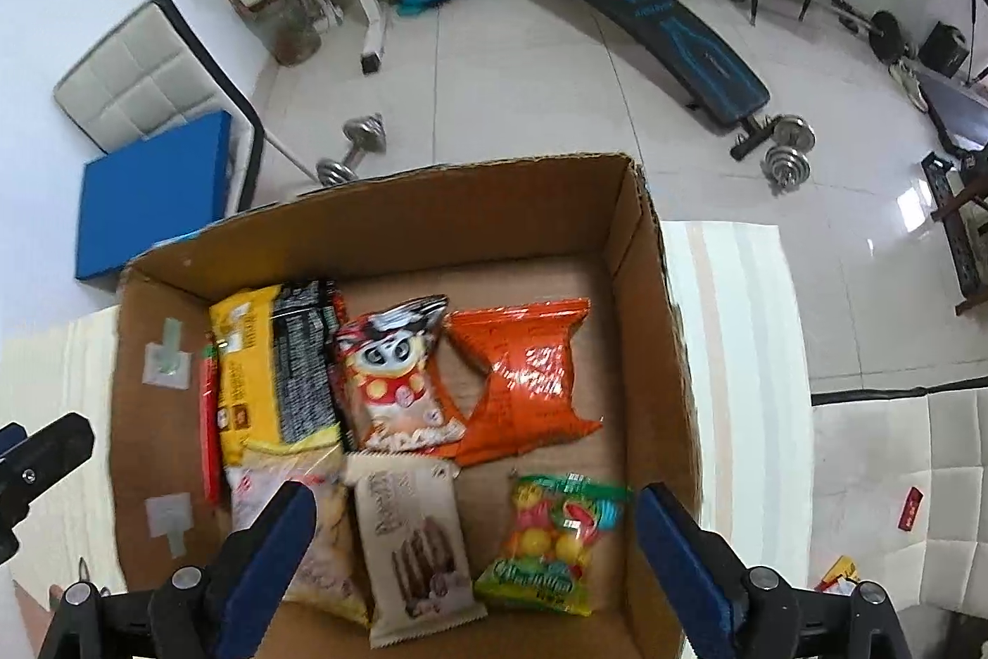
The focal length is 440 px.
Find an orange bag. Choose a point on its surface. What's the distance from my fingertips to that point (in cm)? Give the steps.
Where the fingertips would meet: at (473, 487), depth ~ 12.9 cm
Orange bag: at (526, 382), depth ~ 23.6 cm
Forward = object depth - fingertip depth = 23.6 - 12.9 = 10.7 cm
Right of the fingertips ~ 3.0 cm
Down from the fingertips ~ -2.8 cm
Distance = sqrt(forward**2 + right**2 + down**2) = sqrt(10.7**2 + 3.0**2 + (-2.8)**2) = 11.5 cm
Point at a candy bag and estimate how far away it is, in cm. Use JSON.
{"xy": [547, 544], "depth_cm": 22.6}
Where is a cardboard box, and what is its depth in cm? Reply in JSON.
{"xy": [646, 340], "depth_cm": 20.1}
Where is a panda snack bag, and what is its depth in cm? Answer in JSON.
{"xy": [400, 375], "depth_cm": 24.4}
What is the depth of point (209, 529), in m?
0.289
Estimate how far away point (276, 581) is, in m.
0.081
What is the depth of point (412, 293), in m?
0.287
